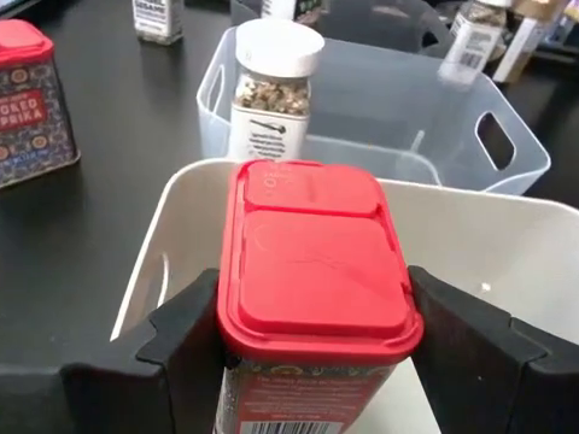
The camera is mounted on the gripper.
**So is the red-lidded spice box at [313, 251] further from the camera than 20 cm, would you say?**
nope

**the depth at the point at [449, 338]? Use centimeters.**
Approximately 7.8 cm.

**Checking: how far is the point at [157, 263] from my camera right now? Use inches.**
About 5.3 in from the camera.

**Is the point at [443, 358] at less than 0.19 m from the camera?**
yep

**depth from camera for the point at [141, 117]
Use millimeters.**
Roughly 323 mm from the viewpoint.

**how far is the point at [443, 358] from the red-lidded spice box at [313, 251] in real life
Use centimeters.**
Somewhere around 3.6 cm.

